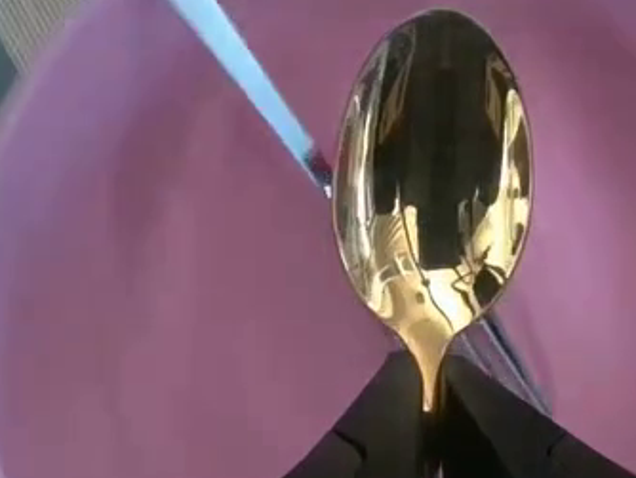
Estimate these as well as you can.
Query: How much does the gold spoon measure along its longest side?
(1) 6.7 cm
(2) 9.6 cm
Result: (1)
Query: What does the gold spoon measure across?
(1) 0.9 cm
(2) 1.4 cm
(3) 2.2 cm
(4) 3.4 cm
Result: (4)
